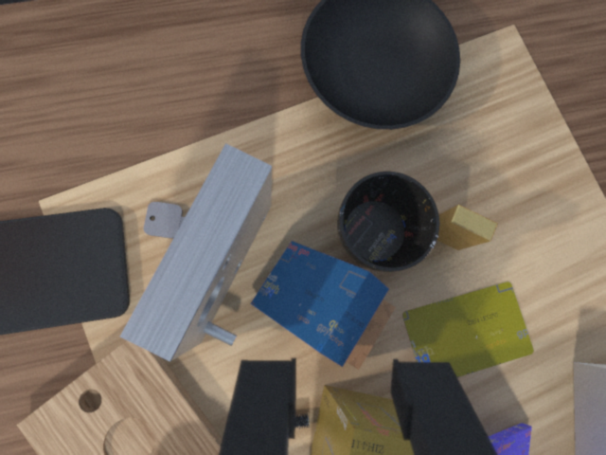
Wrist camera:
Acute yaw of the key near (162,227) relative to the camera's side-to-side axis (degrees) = 8
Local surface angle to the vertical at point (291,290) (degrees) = 36
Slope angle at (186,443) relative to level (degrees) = 0
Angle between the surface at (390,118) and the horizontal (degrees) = 43
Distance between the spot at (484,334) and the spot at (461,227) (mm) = 91
